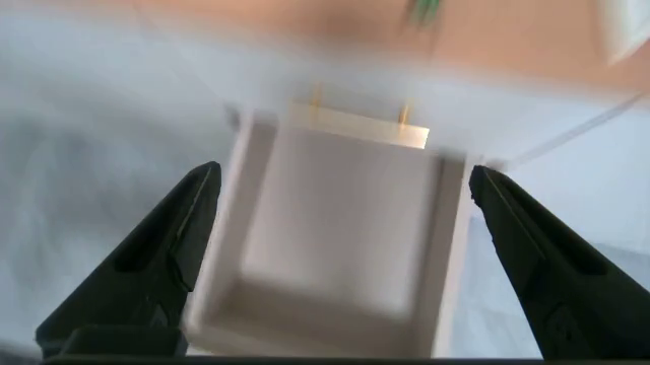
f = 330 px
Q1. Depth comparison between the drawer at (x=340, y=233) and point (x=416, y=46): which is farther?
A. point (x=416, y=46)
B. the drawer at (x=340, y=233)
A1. B.

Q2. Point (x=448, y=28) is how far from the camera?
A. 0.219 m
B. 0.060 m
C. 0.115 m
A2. A.

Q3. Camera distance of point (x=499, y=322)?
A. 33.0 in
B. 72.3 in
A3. A.

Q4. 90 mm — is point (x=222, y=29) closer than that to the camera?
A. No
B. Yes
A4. A.

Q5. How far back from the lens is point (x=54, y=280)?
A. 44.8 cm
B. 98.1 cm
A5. B.

